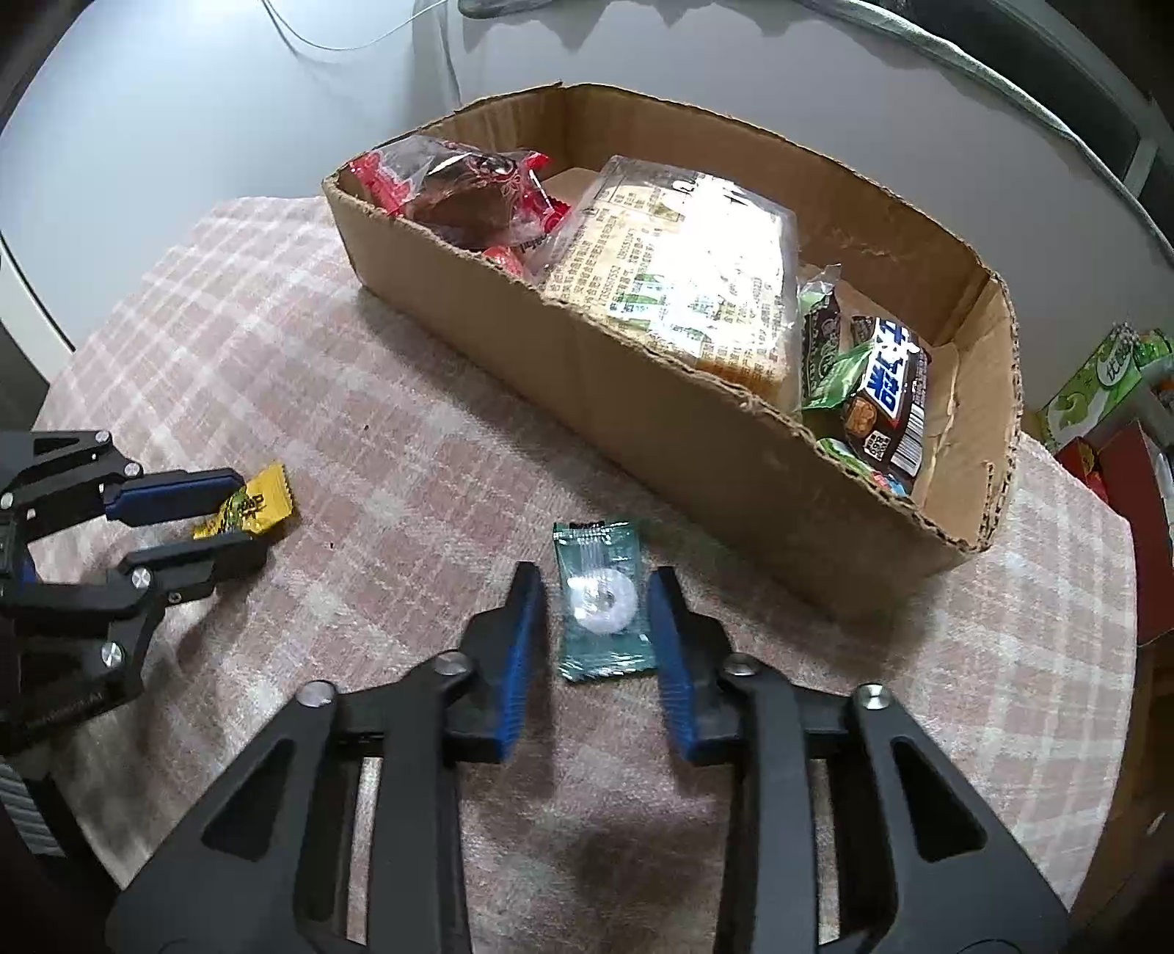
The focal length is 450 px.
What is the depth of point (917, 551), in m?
0.073
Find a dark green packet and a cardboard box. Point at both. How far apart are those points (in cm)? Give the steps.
Dark green packet: pixel (605, 617), depth ≈ 11.6 cm
Cardboard box: pixel (743, 468), depth ≈ 9.4 cm
Difference across the image ≈ 4.9 cm
Depth difference = 11.6 - 9.4 = 2.2 cm
Straight-line distance = sqrt(difference across the image^2 + depth difference^2) = sqrt(4.9^2 + 2.2^2) = 5.4 cm
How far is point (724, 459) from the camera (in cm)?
9.6
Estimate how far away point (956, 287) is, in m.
0.147
